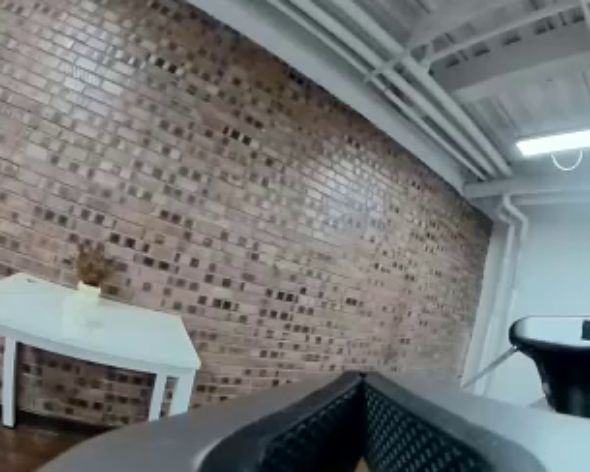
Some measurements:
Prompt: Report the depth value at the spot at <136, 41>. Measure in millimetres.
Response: 1332mm

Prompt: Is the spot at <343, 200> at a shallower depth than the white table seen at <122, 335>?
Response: no

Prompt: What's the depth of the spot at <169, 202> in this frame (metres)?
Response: 1.466m

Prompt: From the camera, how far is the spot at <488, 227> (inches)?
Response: 118.8in

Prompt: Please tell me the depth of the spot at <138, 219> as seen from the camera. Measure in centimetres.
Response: 139.8cm

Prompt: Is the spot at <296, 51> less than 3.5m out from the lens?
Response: yes

